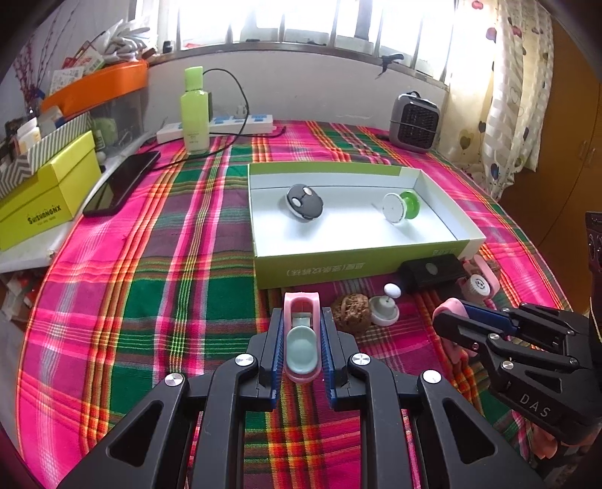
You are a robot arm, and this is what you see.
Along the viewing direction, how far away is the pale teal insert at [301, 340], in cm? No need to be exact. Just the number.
10
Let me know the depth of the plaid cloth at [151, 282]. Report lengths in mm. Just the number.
164
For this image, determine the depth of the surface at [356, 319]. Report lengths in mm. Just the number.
135
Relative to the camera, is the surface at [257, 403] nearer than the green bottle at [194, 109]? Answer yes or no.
yes
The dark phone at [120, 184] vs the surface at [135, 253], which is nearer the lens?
surface at [135, 253]
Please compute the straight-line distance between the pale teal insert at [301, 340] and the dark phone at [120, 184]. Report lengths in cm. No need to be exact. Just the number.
33
